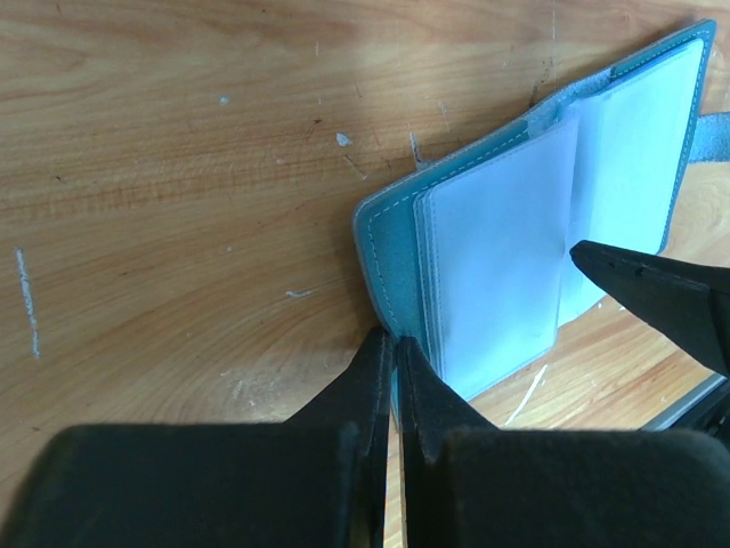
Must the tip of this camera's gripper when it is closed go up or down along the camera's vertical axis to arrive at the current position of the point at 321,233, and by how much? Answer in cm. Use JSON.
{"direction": "up", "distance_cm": 3.0}

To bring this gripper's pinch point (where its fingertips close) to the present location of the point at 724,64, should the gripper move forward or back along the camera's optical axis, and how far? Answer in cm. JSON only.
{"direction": "forward", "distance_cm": 4.8}

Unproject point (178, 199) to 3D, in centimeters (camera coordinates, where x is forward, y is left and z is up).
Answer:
(10.1, 3.7, 1.5)

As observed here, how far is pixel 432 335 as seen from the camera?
149mm

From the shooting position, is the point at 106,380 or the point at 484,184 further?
the point at 484,184

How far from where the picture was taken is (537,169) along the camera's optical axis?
14.3cm

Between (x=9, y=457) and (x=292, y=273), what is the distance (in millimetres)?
70

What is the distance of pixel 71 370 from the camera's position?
0.343 ft

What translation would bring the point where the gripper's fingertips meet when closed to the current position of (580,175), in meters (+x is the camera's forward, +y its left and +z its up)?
(0.009, -0.061, 0.053)

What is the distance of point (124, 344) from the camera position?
0.356 ft

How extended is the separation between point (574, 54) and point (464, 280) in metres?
0.076

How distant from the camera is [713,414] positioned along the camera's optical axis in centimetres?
44.0

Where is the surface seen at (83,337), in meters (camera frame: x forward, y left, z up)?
(0.103, 0.057, -0.013)

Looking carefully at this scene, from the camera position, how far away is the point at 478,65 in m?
0.127

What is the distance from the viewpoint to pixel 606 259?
0.489 feet

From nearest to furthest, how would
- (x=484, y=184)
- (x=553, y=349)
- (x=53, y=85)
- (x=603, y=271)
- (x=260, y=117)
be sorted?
1. (x=53, y=85)
2. (x=260, y=117)
3. (x=484, y=184)
4. (x=603, y=271)
5. (x=553, y=349)

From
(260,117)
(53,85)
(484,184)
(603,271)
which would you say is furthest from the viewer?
(603,271)

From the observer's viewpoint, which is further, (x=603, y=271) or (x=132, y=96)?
(x=603, y=271)

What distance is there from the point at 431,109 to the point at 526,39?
3.6 centimetres

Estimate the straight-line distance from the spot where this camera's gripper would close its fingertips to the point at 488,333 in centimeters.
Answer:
3.8

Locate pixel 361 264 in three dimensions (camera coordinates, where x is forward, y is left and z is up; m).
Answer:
(0.125, 0.001, 0.002)

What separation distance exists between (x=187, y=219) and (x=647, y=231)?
0.606 feet

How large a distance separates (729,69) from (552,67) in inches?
4.72

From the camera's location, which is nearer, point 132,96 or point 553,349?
point 132,96

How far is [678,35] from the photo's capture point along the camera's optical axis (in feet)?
0.523

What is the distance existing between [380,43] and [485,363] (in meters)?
0.113

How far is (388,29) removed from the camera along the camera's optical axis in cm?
11.0
